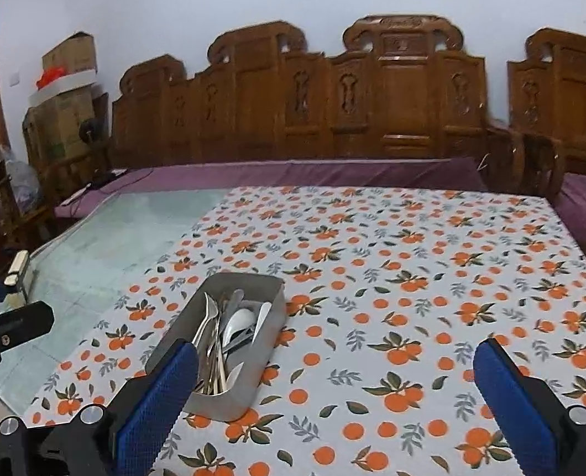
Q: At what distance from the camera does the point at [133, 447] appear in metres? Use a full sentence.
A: The point at [133, 447] lies at roughly 0.07 m from the camera.
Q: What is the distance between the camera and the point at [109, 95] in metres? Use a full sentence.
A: The estimated depth of the point at [109, 95] from the camera is 1.92 m.
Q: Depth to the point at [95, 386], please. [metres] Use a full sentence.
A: From the viewpoint of this photo, the point at [95, 386] is 0.39 m away.
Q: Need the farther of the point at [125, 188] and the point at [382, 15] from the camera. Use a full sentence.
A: Of the point at [125, 188] and the point at [382, 15], the one farther from the camera is the point at [125, 188].
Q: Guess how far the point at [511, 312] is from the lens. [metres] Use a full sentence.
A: The point at [511, 312] appears at a camera distance of 0.40 m.
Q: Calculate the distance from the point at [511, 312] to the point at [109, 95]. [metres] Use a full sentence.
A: In the real scene, the point at [511, 312] and the point at [109, 95] are separated by 2.42 m, point to point.
